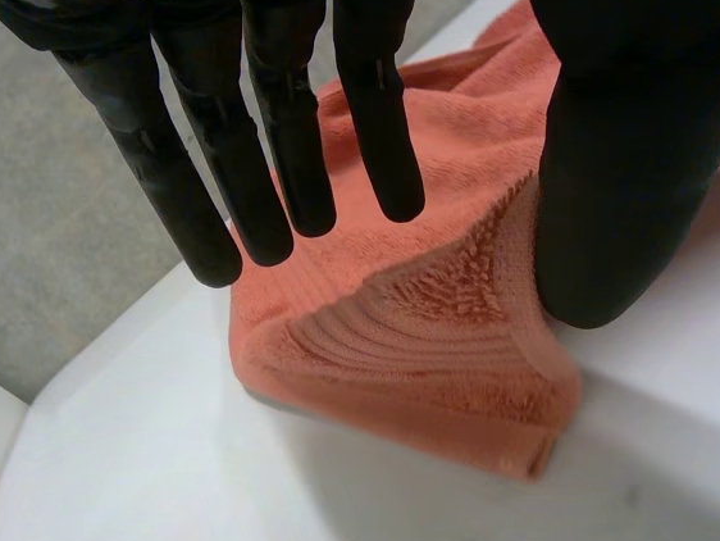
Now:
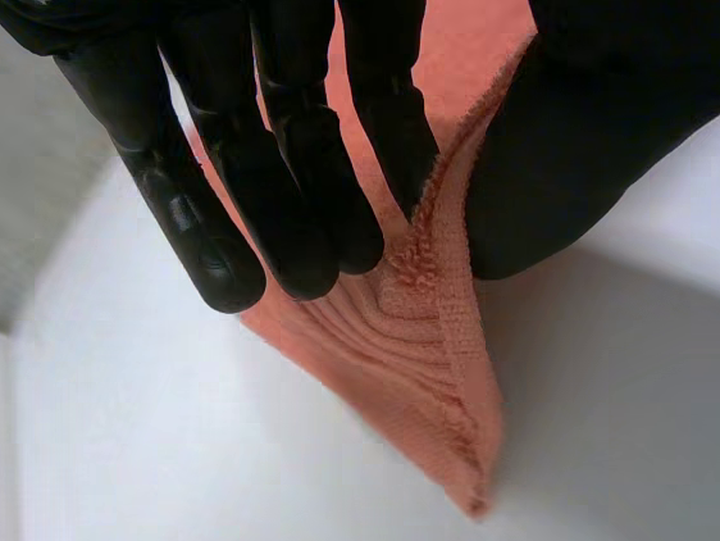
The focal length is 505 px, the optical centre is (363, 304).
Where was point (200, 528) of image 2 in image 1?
out of view
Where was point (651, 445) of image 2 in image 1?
out of view
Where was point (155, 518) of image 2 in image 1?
out of view
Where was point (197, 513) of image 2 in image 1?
out of view
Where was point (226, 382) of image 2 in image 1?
out of view
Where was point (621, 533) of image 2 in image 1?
out of view
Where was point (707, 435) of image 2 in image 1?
out of view
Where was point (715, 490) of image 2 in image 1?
out of view
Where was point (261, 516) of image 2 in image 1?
out of view
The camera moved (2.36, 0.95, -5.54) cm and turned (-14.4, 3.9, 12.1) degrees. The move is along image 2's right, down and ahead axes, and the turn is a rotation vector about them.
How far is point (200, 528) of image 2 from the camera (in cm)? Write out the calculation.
Same point in image 1: out of view, so can't triangulate
Depth by eye ≈ 22.2 cm
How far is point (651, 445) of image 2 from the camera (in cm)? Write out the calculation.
Same point in image 1: out of view, so can't triangulate
Depth by eye ≈ 13.0 cm
